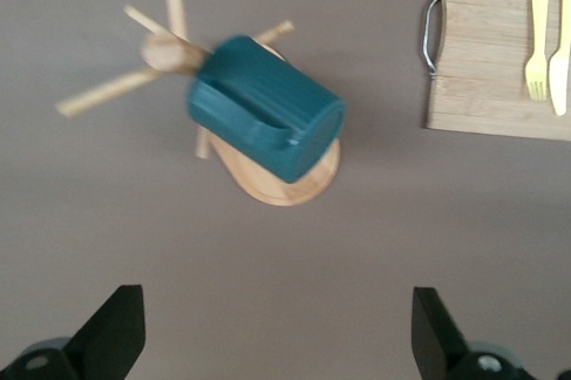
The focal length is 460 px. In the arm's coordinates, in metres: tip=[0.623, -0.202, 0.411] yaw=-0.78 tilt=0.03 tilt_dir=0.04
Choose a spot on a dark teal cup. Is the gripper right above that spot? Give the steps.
Dark teal cup: at (249, 96)
Going straight down, the gripper lands at: (291, 171)
Offset right in the image: about -0.024 m
Offset up in the image: about 0.084 m
Image right, in the arm's axes = (cos(yaw), sin(yaw)) = (cos(-0.78), sin(-0.78)) = (0.711, -0.703)
Image up, in the arm's axes = (-sin(yaw), cos(yaw)) = (0.703, 0.711)
Move = offset right * image right + offset up * image up = -0.024 * (0.711, -0.703) + 0.084 * (0.703, 0.711) = (0.042, 0.077) m
Target = tip + move = (0.623, -0.202) + (0.042, 0.077) = (0.665, -0.125) m
Length of the move = sqrt(0.042^2 + 0.077^2) = 0.088 m
Lined up (within 0.02 m)? 0.088 >= 0.02, so no
